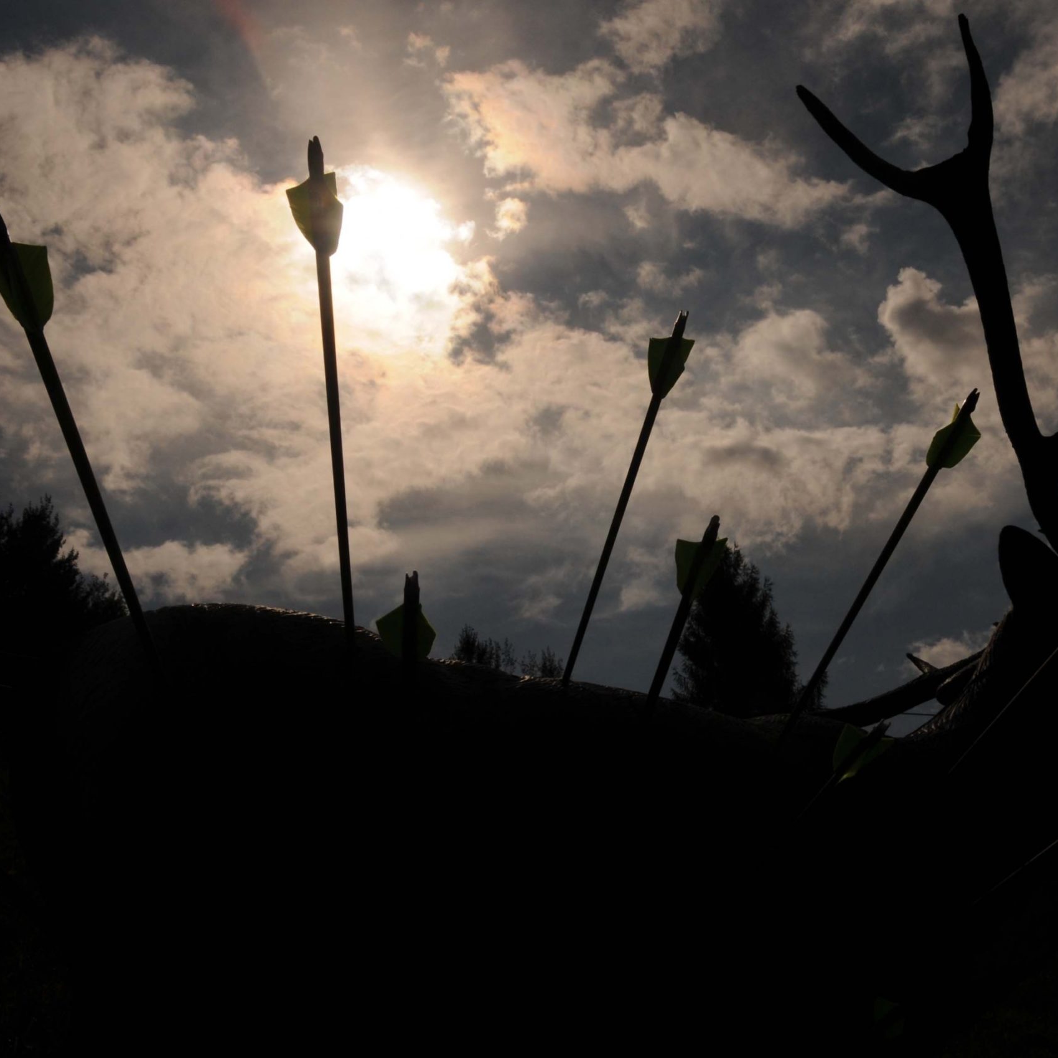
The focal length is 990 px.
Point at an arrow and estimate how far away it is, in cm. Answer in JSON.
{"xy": [324, 241], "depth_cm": 108.1}
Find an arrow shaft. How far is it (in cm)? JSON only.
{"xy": [69, 427], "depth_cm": 108.4}
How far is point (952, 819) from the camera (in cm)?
155.9
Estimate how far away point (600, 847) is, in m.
1.27
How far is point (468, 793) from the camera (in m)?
1.25
